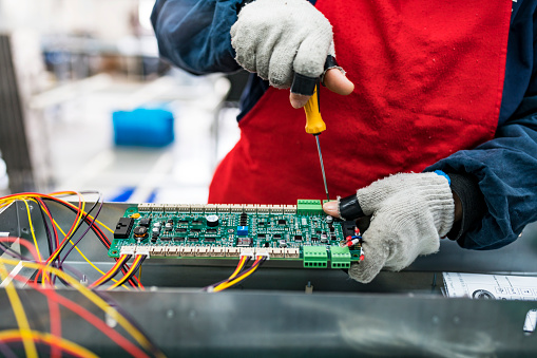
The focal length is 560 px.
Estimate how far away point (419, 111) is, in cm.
75.3
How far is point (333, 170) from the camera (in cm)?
81.7
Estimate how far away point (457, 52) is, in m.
0.74
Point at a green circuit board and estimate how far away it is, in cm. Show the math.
Position in the image: (235, 233)
Edge pixels: (115, 229), (360, 246)
Span in pixels = sqrt((360 - 115)^2 + (246 - 229)^2) = 246 px
Physical span: about 29.1 cm
Depth = focal length * physical span / span in pixels = 560 * 29.1 / 246 = 66.2 cm
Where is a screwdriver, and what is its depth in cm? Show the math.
Position in the image: (315, 128)
Edge pixels: (315, 85), (328, 200)
Span in pixels = sqrt((328 - 315)^2 + (200 - 85)^2) = 116 px
Physical span: about 14.8 cm
Depth = focal length * physical span / span in pixels = 560 * 14.8 / 116 = 71.4 cm
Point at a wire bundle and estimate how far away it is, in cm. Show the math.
Position in the image: (237, 274)
Edge pixels: (210, 291), (266, 257)
Span in pixels = sqrt((266 - 210)^2 + (291 - 257)^2) = 66 px
Physical span: about 7.1 cm
Depth = focal length * physical span / span in pixels = 560 * 7.1 / 66 = 60.2 cm
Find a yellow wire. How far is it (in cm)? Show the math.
Position in the image: (234, 281)
Edge pixels: (213, 291), (259, 266)
Span in pixels = sqrt((259 - 213)^2 + (291 - 266)^2) = 52 px
Physical span: about 5.4 cm
Depth = focal length * physical span / span in pixels = 560 * 5.4 / 52 = 58.2 cm
